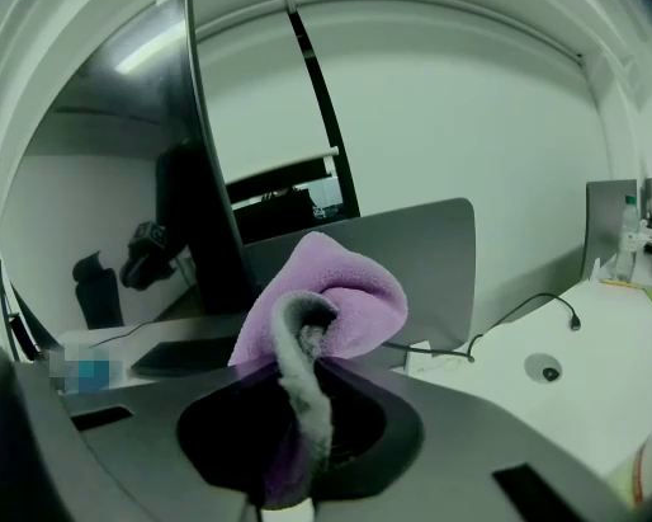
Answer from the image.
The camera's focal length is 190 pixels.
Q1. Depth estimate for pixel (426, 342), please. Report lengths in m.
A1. 0.27

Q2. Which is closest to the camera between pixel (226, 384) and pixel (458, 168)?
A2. pixel (226, 384)

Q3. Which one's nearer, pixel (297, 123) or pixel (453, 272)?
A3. pixel (453, 272)

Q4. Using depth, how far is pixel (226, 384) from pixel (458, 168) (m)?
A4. 0.67

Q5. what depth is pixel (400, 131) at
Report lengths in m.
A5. 0.45

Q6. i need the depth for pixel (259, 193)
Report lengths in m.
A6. 0.48

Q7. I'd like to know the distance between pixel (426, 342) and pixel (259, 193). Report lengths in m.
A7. 0.50

